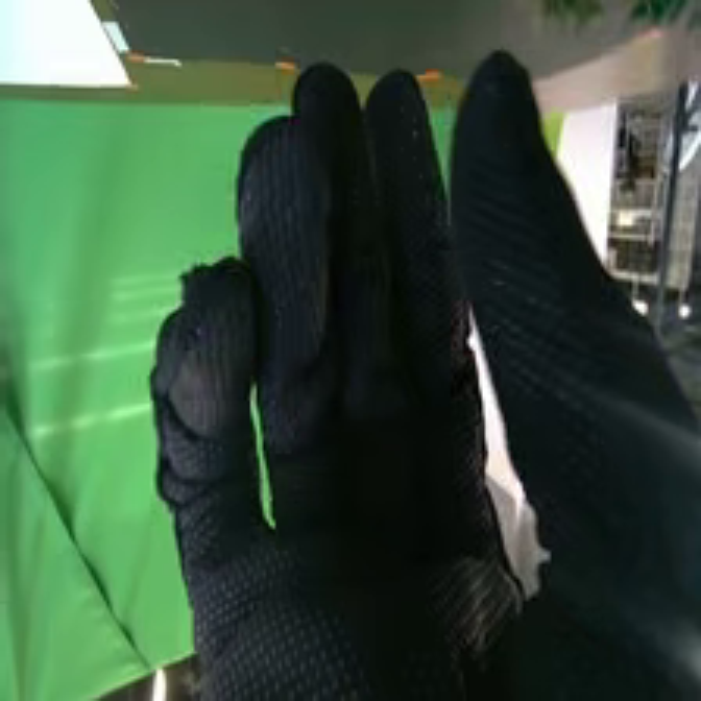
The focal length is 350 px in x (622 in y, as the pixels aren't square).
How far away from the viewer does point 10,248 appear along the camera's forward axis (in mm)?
951

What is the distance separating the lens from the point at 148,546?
1180mm

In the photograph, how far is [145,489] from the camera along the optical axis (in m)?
1.156

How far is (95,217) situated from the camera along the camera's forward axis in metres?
1.016

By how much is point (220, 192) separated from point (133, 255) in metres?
0.281

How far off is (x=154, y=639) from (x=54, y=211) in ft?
2.743

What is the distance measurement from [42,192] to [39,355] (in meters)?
0.257

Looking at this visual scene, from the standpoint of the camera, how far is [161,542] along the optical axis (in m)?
1.196

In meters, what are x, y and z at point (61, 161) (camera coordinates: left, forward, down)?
(0.812, 0.971, -0.292)

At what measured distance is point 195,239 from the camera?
1.134m

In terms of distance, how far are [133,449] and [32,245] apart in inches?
16.39

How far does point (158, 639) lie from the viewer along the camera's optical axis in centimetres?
122.6

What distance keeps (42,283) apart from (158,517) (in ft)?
1.692

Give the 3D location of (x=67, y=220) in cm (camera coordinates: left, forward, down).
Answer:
(81.0, 99.0, -20.3)

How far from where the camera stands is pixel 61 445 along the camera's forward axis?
1041mm

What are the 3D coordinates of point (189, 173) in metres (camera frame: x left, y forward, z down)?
(0.518, 1.109, -0.310)

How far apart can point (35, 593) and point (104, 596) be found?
6.83 inches

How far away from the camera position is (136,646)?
1203 millimetres
